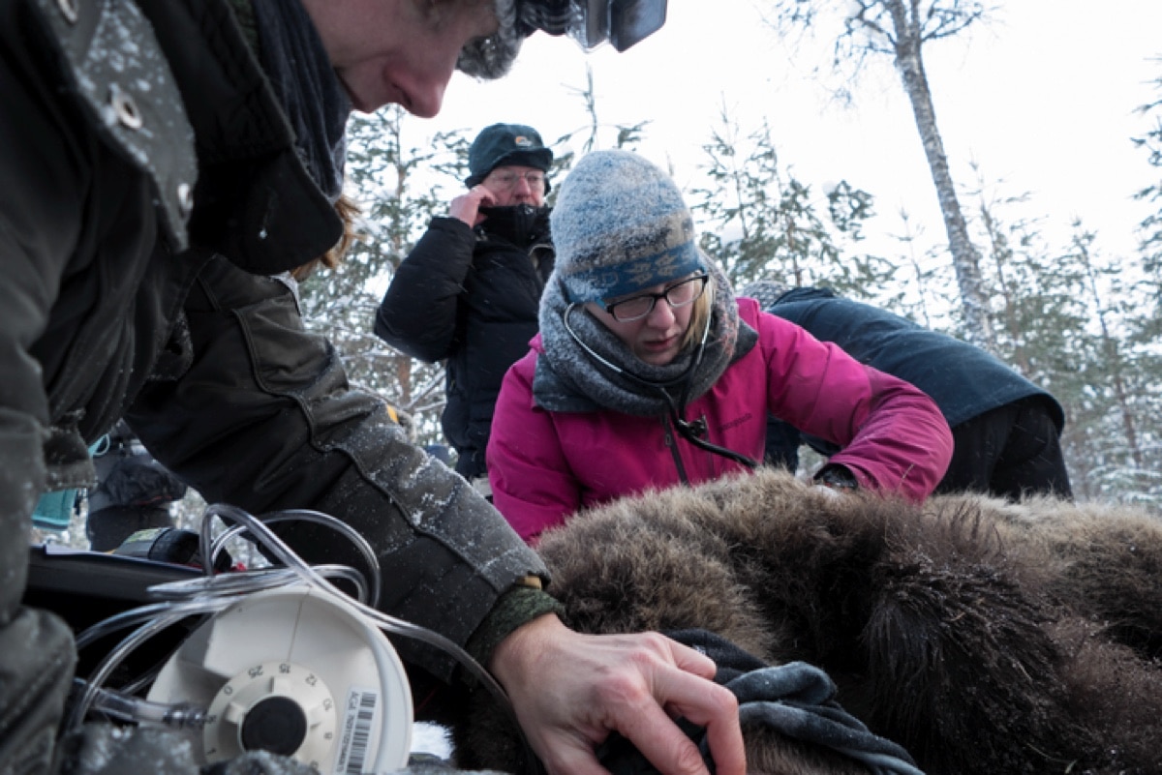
Operator: How far does the camera sit from the stethoscope? Give it in centimeters. Reply in plain English.
Robot: The z-distance from the camera to the stethoscope is 167 centimetres.
Operator: Measure the blue patterned knit hat at <621, 228> to the stethoscope at <663, 388>, straight line. Give it in centimeters. Reply in plain English.
Robot: From the blue patterned knit hat at <621, 228> to the stethoscope at <663, 388> it is 23 centimetres.
Operator: What's the depth of the gray scarf in this frame? Give it in centimeters. Reply in plain English.
Robot: Relative to the camera, the gray scarf sits at a depth of 167 centimetres.
